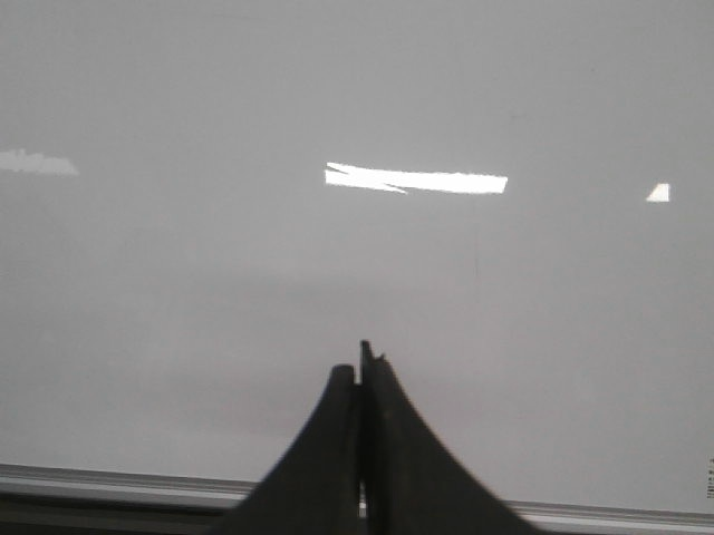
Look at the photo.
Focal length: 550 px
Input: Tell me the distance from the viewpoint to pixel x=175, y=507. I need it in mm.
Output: 363 millimeters
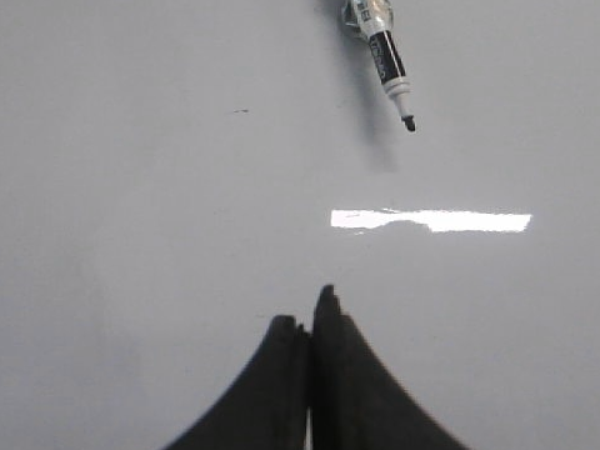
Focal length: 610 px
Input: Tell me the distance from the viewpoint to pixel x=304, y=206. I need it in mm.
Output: 364 millimeters
